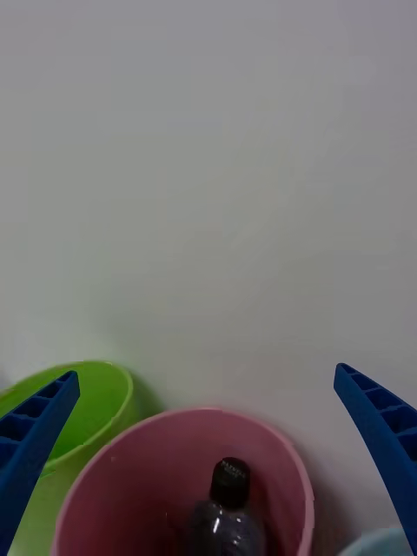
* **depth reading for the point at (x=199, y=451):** 12.2 inches
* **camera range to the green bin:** 16.9 inches
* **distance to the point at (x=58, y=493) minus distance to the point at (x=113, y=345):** -4.3 inches
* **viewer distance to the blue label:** not found
